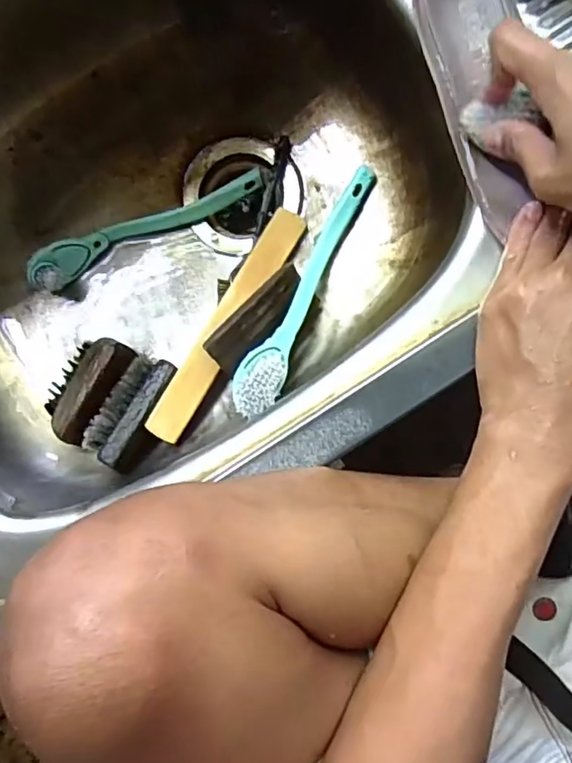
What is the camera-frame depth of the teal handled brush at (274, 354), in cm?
46.8
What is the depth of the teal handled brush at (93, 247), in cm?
50.3
